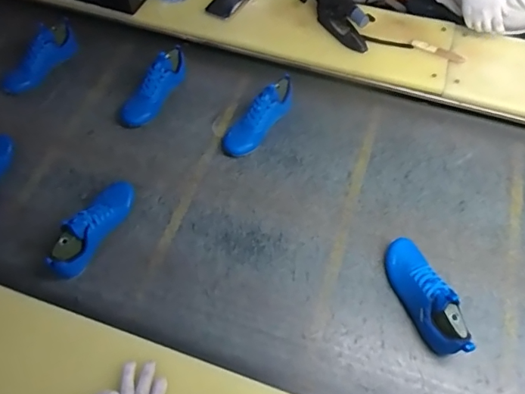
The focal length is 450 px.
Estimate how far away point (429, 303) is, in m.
0.807
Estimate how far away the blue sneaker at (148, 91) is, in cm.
111.5
